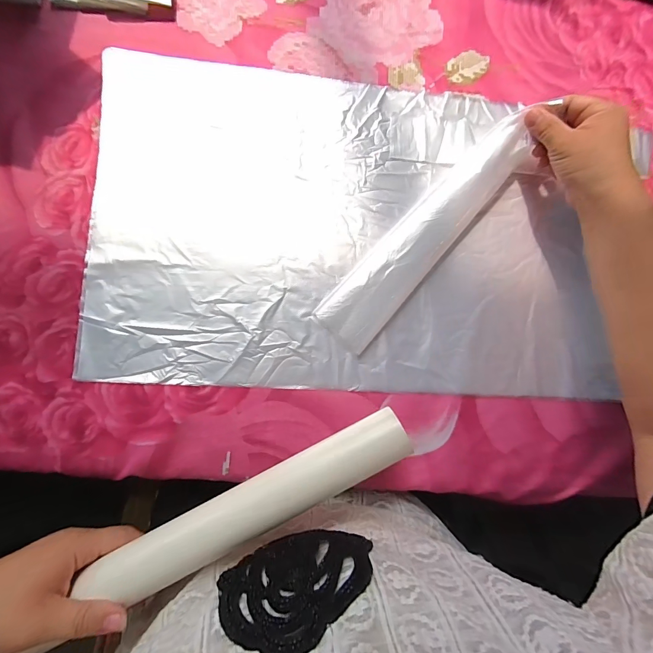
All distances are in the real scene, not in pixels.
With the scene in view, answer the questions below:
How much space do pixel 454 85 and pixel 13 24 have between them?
0.42m

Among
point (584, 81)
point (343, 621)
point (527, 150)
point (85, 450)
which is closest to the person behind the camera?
point (343, 621)

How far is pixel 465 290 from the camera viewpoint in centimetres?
33.4

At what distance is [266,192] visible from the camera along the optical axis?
32.2 cm

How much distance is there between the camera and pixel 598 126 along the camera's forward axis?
0.28m

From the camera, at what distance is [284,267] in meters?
0.32

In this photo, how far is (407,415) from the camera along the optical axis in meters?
0.32

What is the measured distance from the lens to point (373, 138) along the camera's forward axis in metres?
0.34

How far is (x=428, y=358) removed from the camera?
0.33 meters

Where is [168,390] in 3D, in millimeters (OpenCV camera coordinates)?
(-141, 57, 300)

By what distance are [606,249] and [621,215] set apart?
0.090 ft

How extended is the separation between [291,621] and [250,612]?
2.7 centimetres

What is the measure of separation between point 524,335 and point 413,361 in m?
0.12

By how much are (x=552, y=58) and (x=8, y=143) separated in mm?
542

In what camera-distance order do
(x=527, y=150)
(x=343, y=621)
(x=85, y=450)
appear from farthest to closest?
(x=527, y=150) → (x=85, y=450) → (x=343, y=621)

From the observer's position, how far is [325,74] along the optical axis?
0.34 m

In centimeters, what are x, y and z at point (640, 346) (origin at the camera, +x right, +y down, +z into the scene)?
(24.4, 1.6, 26.2)

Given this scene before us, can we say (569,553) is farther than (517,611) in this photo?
Yes

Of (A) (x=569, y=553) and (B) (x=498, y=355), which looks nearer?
(B) (x=498, y=355)

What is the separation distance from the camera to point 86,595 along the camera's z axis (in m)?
0.24

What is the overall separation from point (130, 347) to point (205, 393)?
0.08 meters

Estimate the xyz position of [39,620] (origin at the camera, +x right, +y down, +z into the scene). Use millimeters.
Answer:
(-179, 183, 210)

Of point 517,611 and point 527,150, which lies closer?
point 517,611
